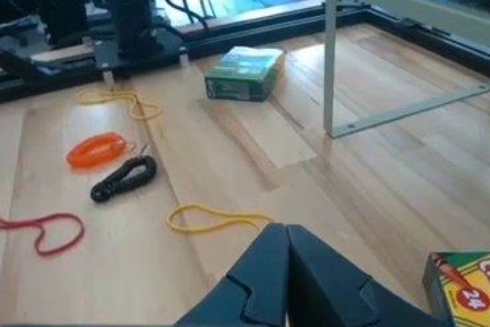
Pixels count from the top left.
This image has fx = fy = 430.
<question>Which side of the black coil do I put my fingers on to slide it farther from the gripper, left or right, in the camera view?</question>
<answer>Right</answer>
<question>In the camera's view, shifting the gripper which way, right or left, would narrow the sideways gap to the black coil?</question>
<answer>Left</answer>
